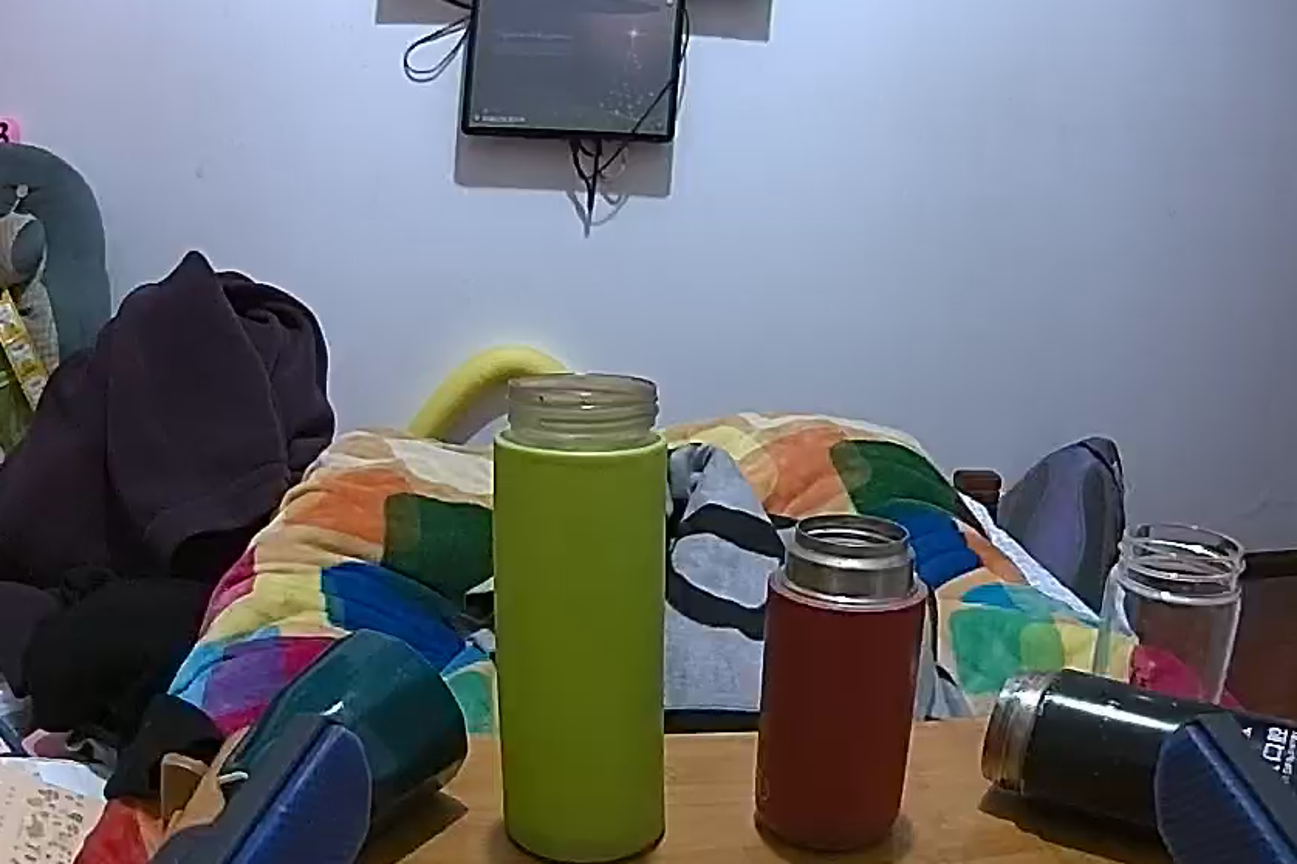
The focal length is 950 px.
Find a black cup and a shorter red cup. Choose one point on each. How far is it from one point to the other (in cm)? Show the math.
Black cup: pixel (1096, 753), depth ≈ 36.1 cm
Shorter red cup: pixel (839, 685), depth ≈ 34.4 cm
Difference in the image plane ≈ 11.4 cm
Depth difference = 36.1 − 34.4 = 1.7 cm
Straight-line distance = √(difference in the image plane² + depth difference²) = √(11.4² + 1.7²) = 11.5 cm
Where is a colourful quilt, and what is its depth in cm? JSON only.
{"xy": [395, 538], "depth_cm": 84.8}
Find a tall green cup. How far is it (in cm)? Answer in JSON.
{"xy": [581, 623], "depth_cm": 32.3}
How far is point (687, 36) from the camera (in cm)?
173.7
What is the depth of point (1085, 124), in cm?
196.6
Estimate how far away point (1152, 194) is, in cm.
204.8
